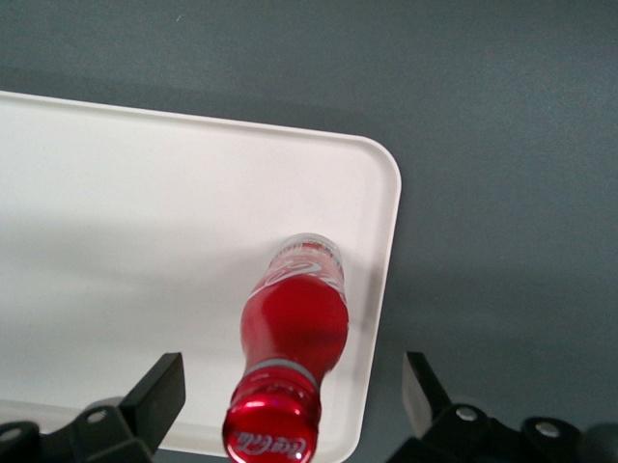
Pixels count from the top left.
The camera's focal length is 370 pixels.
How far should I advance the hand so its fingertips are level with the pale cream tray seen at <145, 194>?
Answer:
roughly 13.7 cm
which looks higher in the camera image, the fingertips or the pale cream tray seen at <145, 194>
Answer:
the pale cream tray seen at <145, 194>
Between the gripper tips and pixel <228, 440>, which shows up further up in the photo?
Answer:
the gripper tips
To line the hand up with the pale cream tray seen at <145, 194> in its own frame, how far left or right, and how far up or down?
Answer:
left by 12.0 cm, then up by 6.5 cm
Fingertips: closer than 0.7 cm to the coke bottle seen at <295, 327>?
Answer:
no
